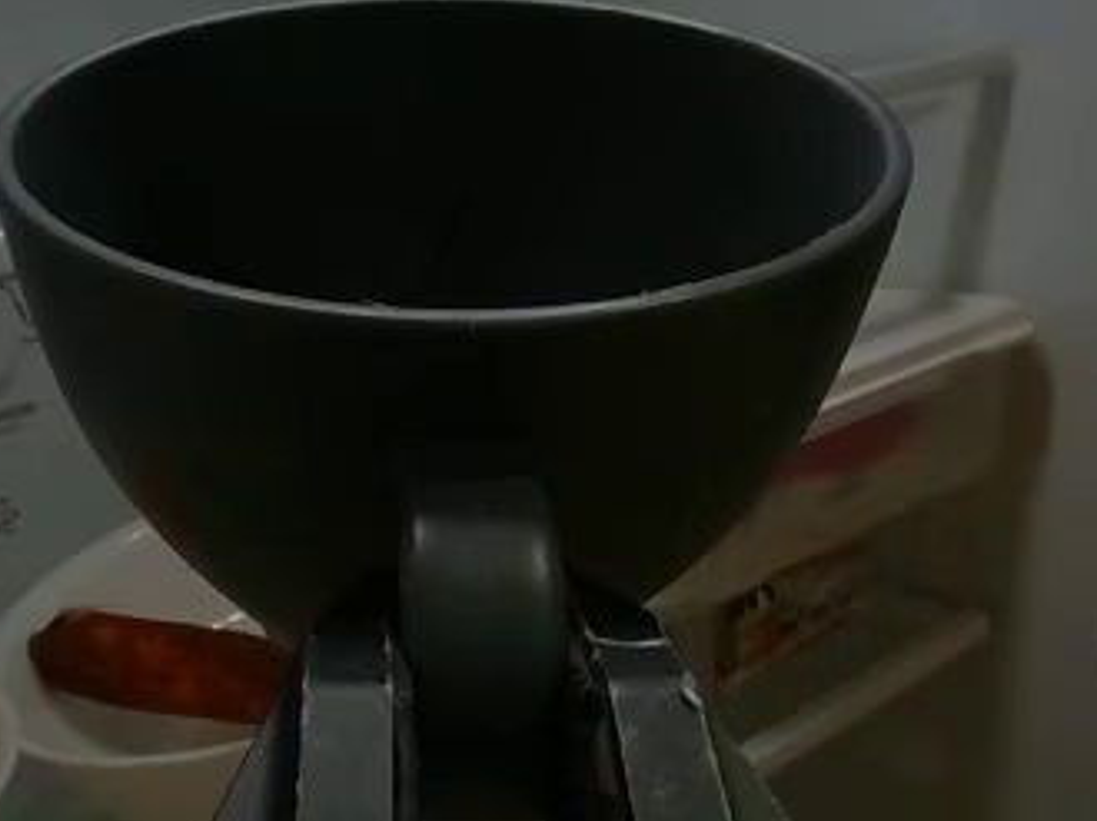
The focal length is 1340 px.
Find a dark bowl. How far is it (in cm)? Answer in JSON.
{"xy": [347, 250], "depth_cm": 19.2}
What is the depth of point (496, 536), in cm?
10.0
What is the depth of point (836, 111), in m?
0.152
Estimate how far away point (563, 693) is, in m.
0.093
